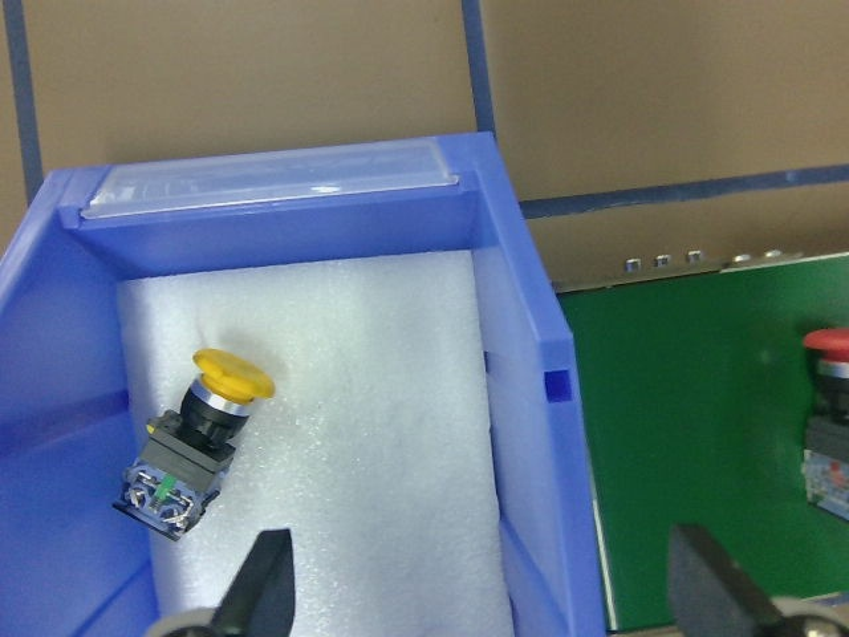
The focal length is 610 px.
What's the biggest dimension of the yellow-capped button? My estimate is 3.6 cm.
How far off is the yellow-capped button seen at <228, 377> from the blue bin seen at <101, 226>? Straight line: 8.0 cm.
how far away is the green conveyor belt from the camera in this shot That's 26.2 cm.
